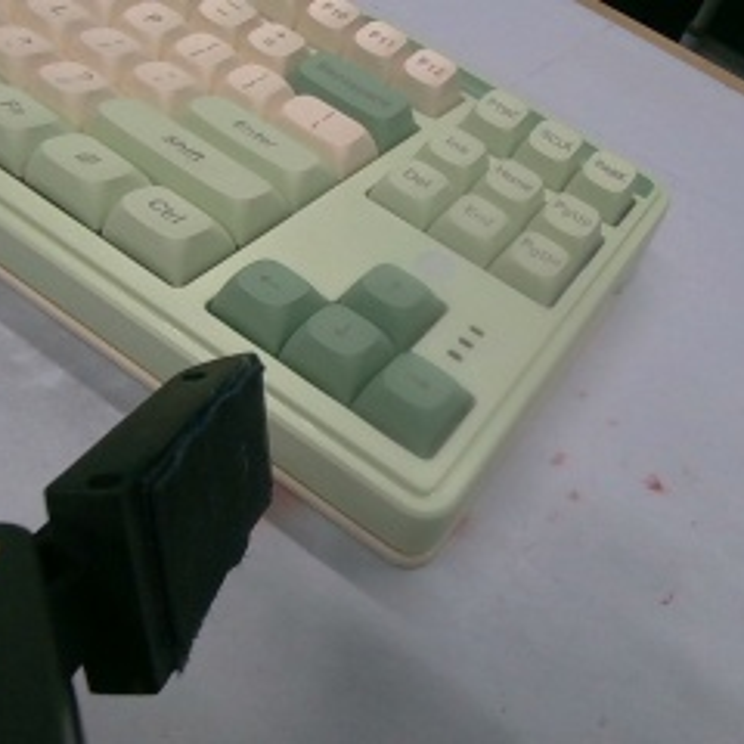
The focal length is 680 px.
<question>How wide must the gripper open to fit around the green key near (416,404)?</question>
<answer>18 mm.</answer>
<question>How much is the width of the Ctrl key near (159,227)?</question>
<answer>22 mm.</answer>
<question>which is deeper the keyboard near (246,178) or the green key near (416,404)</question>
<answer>The keyboard.</answer>
